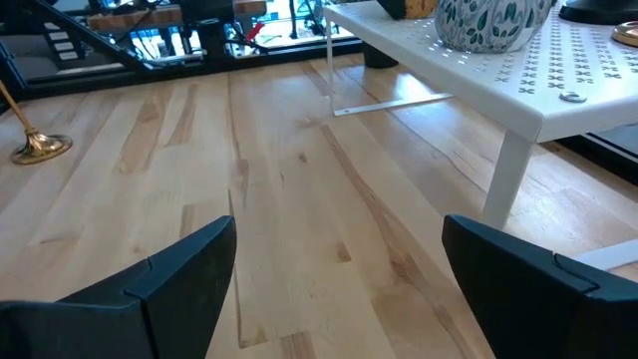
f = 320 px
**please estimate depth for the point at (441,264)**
About 236 mm.

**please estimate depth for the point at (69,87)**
About 572 mm.

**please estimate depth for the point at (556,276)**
About 65 mm.

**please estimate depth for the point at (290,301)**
About 219 mm.

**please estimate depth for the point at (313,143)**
About 385 mm.

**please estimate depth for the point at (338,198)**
About 302 mm.

